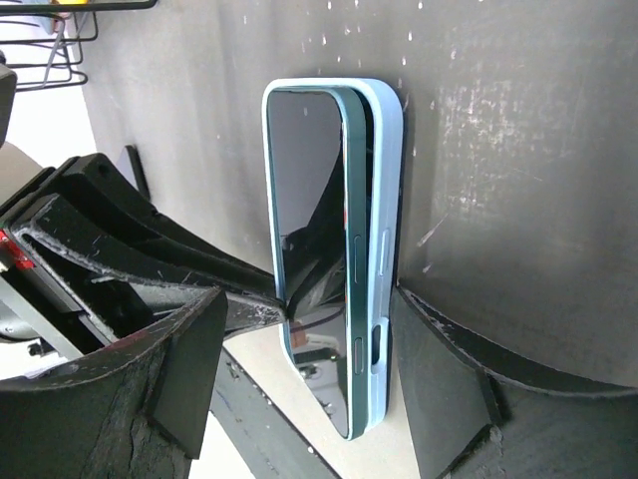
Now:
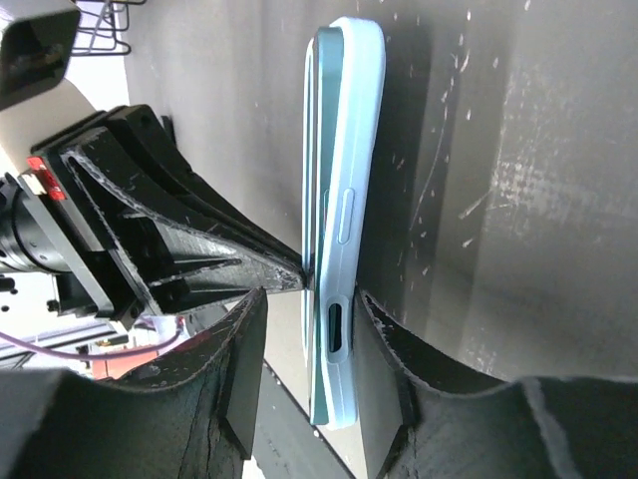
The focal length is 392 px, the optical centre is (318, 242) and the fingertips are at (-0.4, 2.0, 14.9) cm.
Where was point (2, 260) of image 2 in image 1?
out of view
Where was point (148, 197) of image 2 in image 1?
[115, 258]
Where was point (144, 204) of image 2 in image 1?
[112, 267]
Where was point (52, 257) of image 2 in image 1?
[19, 328]
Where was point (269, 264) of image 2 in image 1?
[249, 304]
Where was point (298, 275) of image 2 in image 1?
[279, 309]
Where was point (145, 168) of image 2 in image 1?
[106, 227]
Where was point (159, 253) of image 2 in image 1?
[133, 309]
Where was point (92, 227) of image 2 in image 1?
[60, 294]
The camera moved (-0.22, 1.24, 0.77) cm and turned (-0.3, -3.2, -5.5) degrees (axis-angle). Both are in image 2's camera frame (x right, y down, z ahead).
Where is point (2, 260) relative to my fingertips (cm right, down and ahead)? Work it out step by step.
Same point in image 1: out of view, so can't triangulate
Depth ≈ 20.8 cm
Right of the camera ≈ -17.1 cm
Down from the camera ≈ 1.0 cm
From the fingertips = (right, down, depth) - fingertips = (-17.1, 1.0, 20.8) - (-0.4, 2.0, 14.9) = (-16.7, -1.0, 5.9) cm
Between the fingers? no
